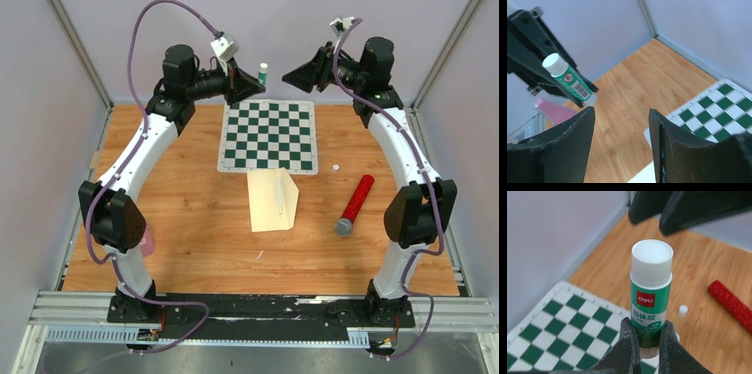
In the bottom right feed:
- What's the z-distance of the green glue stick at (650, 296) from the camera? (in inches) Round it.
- 4 inches.
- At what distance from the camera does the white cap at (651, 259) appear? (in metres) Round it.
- 0.10 metres.
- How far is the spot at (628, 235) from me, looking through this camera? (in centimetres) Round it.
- 73 centimetres.
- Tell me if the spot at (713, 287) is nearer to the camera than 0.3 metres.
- No.
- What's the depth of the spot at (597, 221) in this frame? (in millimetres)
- 718 millimetres.
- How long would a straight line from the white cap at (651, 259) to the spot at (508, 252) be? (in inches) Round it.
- 17 inches.
